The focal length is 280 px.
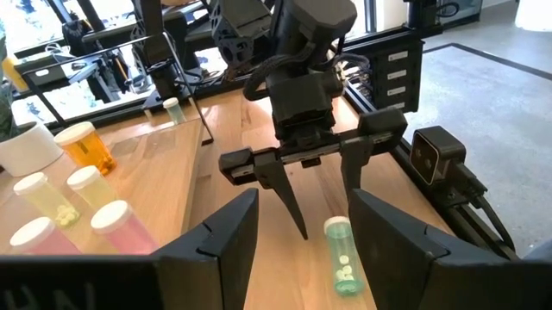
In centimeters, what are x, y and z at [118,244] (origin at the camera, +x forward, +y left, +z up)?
(21.4, 12.4, -6.7)

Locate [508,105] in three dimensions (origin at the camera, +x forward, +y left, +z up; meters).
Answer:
(1.727, -1.439, 0.326)

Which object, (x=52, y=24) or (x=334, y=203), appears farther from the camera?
(x=52, y=24)

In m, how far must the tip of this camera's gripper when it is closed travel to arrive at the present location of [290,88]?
0.145

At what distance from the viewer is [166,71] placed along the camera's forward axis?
0.608 metres

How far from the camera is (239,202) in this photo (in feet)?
0.297

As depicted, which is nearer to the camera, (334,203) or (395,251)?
(395,251)

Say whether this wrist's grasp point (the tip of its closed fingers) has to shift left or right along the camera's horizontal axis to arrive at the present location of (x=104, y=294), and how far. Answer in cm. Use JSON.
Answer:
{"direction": "left", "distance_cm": 3.2}

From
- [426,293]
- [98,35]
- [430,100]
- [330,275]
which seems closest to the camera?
[426,293]

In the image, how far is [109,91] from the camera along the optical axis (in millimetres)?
2084

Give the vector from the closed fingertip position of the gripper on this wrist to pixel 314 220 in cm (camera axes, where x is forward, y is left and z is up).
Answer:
(18.2, -2.7, -4.6)

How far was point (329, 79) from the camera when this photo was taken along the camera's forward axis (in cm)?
23.6

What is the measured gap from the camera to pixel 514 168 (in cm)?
131.9

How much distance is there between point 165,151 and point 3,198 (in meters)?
0.354

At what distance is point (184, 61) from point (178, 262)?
1.090m

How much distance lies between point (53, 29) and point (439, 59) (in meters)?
3.450

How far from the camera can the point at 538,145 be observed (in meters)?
1.402

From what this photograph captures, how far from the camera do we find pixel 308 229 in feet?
0.933

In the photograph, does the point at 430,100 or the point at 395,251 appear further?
the point at 430,100

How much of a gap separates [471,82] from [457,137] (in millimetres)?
760

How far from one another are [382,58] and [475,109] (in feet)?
5.011

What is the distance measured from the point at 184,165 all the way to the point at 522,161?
1630 mm

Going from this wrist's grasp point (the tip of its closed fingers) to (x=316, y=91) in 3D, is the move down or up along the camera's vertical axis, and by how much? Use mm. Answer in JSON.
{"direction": "up", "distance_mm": 74}

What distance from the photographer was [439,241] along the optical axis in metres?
0.066

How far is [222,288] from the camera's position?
2.46 inches

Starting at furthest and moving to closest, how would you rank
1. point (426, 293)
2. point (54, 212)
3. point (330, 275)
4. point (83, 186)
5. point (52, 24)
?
point (52, 24) → point (54, 212) → point (83, 186) → point (330, 275) → point (426, 293)

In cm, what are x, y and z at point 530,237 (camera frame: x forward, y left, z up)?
(103.8, -94.8, -30.0)
